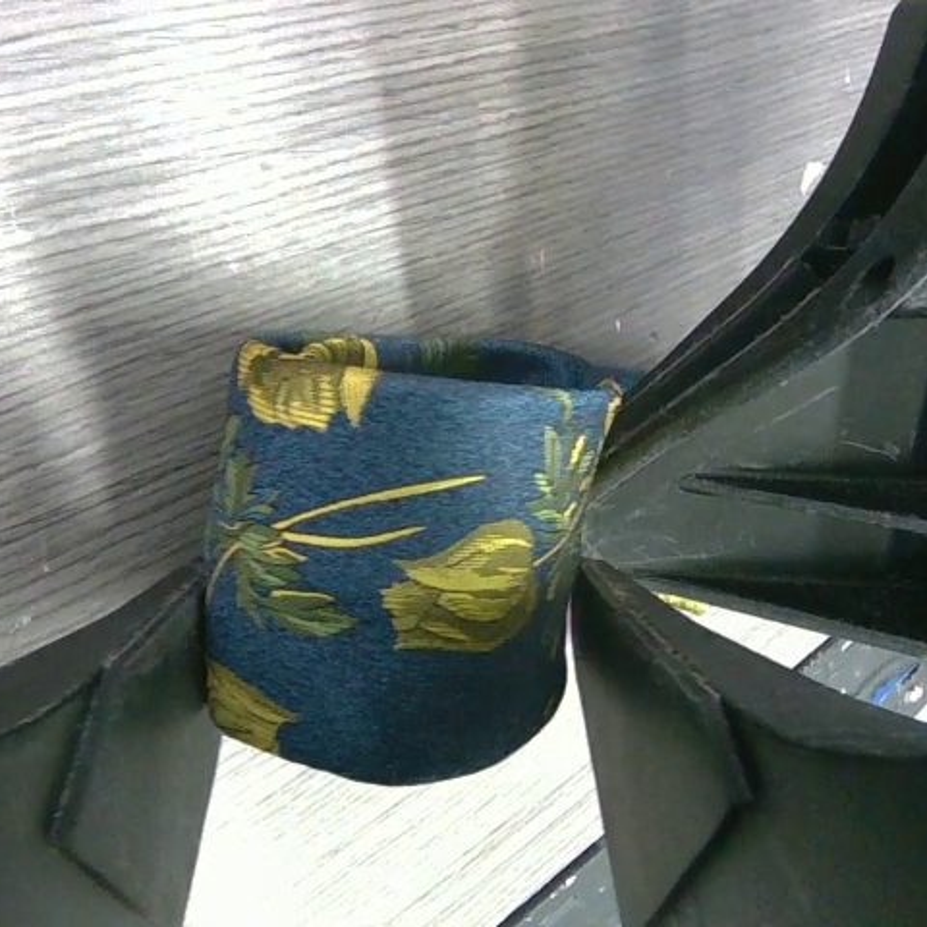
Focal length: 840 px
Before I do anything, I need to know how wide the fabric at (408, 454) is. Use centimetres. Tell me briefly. Measured across, the fabric at (408, 454) comes to 5.2 cm.
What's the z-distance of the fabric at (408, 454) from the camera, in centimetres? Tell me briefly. Looking through the camera, the fabric at (408, 454) is about 10.5 cm away.
